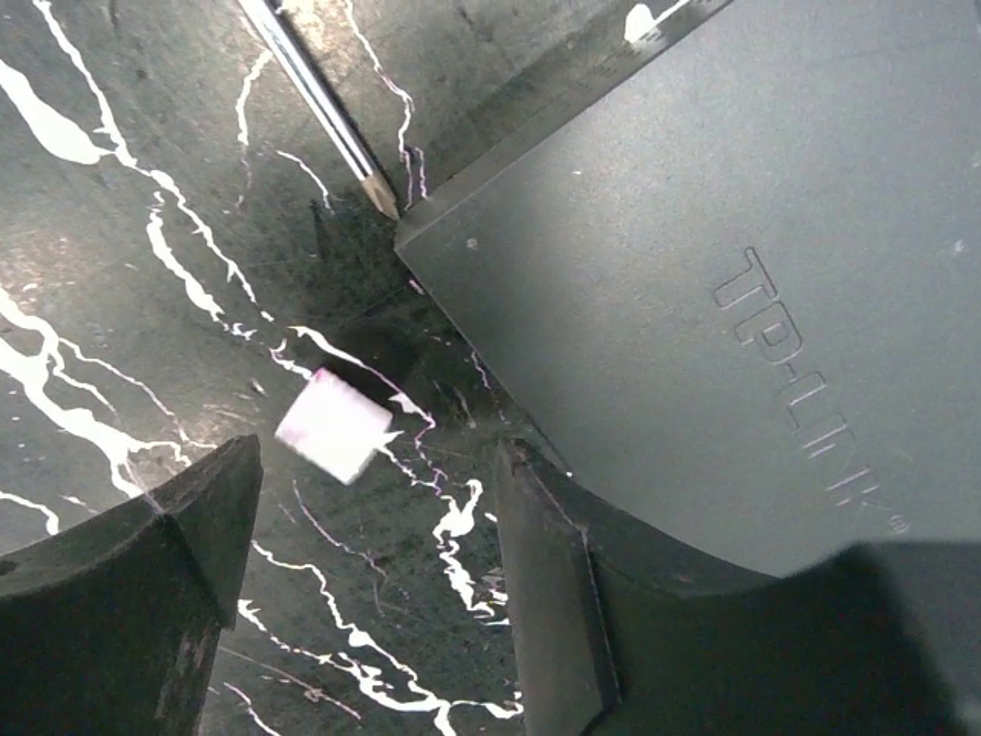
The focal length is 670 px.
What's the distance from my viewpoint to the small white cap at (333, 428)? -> Roughly 16.4 centimeters.
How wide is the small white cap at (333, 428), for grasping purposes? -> Roughly 2.3 centimeters.
